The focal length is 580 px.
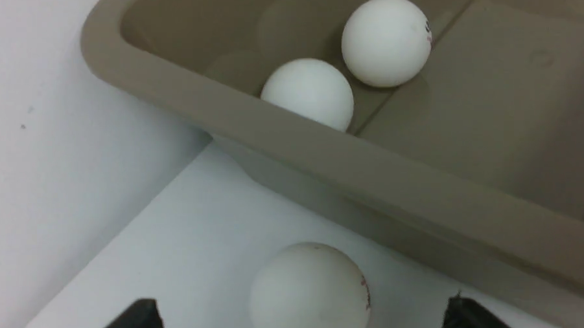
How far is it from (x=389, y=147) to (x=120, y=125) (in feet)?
0.368

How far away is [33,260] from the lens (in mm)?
229

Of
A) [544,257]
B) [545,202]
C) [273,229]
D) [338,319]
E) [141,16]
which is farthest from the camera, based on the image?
[273,229]

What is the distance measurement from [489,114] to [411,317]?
10.0 cm

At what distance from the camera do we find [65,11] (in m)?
0.202

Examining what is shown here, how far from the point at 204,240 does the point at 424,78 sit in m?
0.126

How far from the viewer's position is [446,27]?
0.978 feet

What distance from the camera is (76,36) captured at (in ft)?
0.683

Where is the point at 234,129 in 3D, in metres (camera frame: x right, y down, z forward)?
(-0.014, -0.009, 0.145)

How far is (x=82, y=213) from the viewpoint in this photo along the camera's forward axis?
9.47 inches

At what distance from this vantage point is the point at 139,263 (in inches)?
9.57

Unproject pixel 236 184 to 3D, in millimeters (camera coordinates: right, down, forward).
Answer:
(-25, 9, 261)

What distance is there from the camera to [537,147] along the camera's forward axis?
23.6 centimetres

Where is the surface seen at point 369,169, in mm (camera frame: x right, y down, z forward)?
(17, 1, 130)

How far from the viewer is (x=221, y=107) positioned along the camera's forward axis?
15.1 cm

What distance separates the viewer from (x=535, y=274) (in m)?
0.108

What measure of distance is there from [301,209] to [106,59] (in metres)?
0.106

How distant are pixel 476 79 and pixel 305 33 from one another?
0.080m

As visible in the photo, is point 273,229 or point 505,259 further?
point 273,229

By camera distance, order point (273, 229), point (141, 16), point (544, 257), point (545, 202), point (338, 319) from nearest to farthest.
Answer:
point (544, 257)
point (338, 319)
point (141, 16)
point (545, 202)
point (273, 229)

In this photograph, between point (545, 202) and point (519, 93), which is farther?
point (519, 93)

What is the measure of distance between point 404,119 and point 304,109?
0.191 ft

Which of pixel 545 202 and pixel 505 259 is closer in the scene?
pixel 505 259
